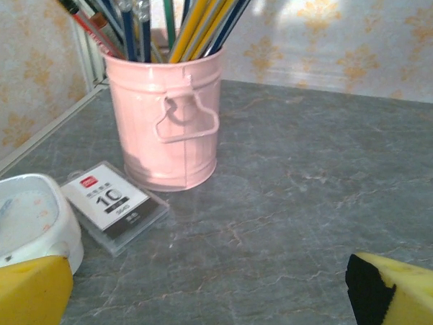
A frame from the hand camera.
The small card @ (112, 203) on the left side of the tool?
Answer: Yes
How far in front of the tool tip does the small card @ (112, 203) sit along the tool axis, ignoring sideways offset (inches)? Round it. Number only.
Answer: 5
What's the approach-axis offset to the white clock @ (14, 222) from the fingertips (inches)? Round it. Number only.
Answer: 3
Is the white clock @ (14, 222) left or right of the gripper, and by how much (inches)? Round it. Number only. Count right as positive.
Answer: -5
